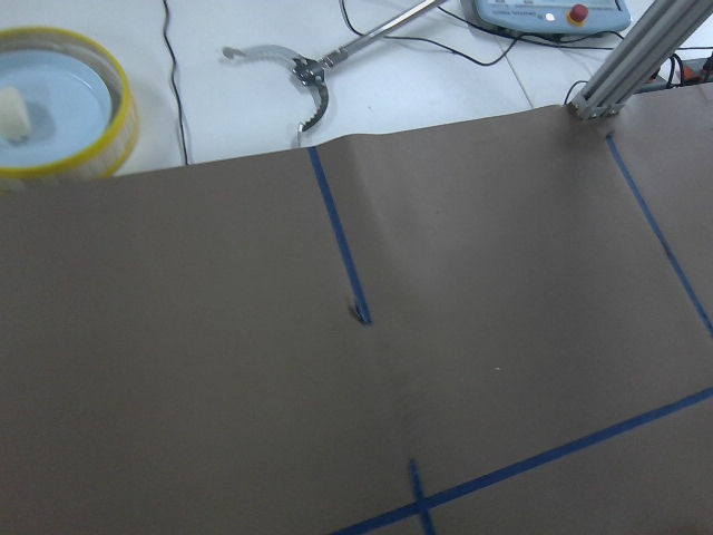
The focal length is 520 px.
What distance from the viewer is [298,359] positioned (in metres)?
0.493

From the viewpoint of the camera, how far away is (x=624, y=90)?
2.105ft

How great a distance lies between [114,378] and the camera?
1.492ft

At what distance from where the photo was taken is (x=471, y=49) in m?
0.843

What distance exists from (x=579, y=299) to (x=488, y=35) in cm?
51.2

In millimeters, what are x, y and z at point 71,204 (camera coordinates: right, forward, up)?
(-279, 506, 64)

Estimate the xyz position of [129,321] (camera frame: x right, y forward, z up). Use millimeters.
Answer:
(-208, 475, -48)

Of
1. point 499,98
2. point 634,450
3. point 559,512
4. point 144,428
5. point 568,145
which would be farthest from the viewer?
point 499,98

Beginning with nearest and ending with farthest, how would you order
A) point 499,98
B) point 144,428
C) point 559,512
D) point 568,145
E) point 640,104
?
1. point 144,428
2. point 559,512
3. point 568,145
4. point 640,104
5. point 499,98

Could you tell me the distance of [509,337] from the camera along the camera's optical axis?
54.7cm

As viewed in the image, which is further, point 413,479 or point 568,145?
point 568,145

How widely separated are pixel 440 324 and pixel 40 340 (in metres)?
0.374

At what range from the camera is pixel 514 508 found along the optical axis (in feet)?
1.575

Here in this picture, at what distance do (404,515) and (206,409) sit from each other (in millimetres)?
200

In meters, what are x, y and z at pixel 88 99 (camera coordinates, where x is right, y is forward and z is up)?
(-0.322, 0.621, 0.205)

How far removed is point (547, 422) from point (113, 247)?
46.1cm

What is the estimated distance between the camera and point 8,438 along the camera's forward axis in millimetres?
421

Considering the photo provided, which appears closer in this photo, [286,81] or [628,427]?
[628,427]

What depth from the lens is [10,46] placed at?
2.003 feet

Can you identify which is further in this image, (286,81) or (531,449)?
(286,81)

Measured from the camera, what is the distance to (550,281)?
0.583 meters

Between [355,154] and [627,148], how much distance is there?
373 mm

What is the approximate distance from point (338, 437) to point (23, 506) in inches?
10.13
